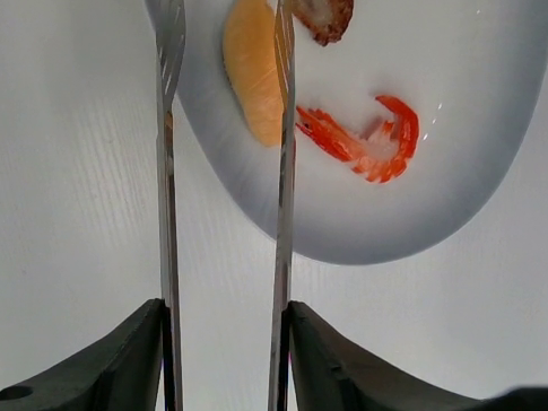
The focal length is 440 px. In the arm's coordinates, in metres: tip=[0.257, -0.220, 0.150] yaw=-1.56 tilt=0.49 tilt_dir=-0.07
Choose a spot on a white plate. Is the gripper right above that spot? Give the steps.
White plate: pixel (460, 49)
Spot straight below the gripper: (222, 207)
Error right in the image ≈ 0.130 m
Error up in the image ≈ 0.093 m
Image right, in the arm's axes = (cos(yaw), sin(yaw)) = (cos(-1.56), sin(-1.56)) = (0.011, -1.000)
Image up, in the arm's axes = (-sin(yaw), cos(yaw)) = (1.000, 0.011)
Move = error right * image right + error up * image up = 0.130 * (0.011, -1.000) + 0.093 * (1.000, 0.011) = (0.094, -0.129) m
New position = tip + move = (0.257, -0.220) + (0.094, -0.129) = (0.351, -0.349) m
Length of the move = sqrt(0.094^2 + (-0.129)^2) = 0.160 m
Lined up (within 0.02 m)? 0.160 >= 0.02, so no
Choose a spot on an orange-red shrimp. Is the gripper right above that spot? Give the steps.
Orange-red shrimp: pixel (349, 148)
Spot straight below the gripper: (222, 207)
Error right in the image ≈ 0.072 m
Error up in the image ≈ 0.039 m
Image right, in the arm's axes = (cos(yaw), sin(yaw)) = (cos(-1.56), sin(-1.56)) = (0.011, -1.000)
Image up, in the arm's axes = (-sin(yaw), cos(yaw)) = (1.000, 0.011)
Move = error right * image right + error up * image up = 0.072 * (0.011, -1.000) + 0.039 * (1.000, 0.011) = (0.040, -0.072) m
New position = tip + move = (0.257, -0.220) + (0.040, -0.072) = (0.297, -0.292) m
Length of the move = sqrt(0.040^2 + (-0.072)^2) = 0.082 m
Lined up (within 0.02 m)? 0.082 >= 0.02, so no
